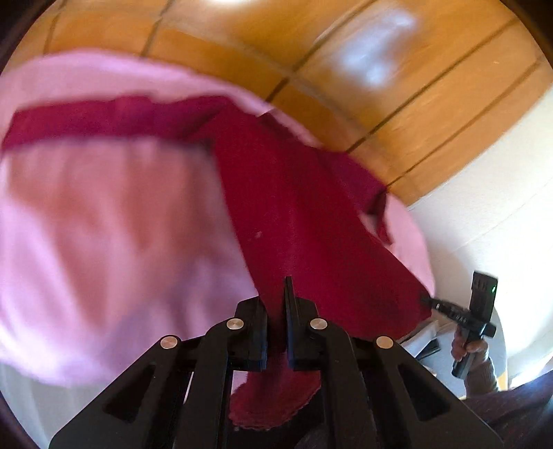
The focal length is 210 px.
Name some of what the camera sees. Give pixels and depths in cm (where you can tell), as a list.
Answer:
- red garment (297, 221)
- pink bed (103, 224): 15.4 cm

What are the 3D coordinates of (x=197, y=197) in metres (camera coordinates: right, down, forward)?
(-0.095, -0.036, 0.242)

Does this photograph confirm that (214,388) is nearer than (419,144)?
Yes

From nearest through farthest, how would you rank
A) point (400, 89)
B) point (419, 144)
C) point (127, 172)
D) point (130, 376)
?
point (130, 376) → point (127, 172) → point (400, 89) → point (419, 144)

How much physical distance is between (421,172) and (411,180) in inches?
3.23

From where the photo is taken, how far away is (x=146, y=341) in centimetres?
13.3

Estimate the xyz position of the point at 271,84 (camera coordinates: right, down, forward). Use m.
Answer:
(-0.015, -0.418, 0.527)

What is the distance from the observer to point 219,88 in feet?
1.429

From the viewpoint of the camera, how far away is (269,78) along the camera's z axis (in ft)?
1.664

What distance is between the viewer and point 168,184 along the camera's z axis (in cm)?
22.5

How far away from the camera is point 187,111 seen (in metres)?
0.245

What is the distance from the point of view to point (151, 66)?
1.040ft

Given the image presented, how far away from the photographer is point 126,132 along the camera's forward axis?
0.213 meters

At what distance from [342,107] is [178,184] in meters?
0.633

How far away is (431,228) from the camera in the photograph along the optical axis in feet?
3.653

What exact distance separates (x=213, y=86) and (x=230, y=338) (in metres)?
0.539

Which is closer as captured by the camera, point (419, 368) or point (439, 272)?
point (419, 368)

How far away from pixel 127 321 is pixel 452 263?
1.503m
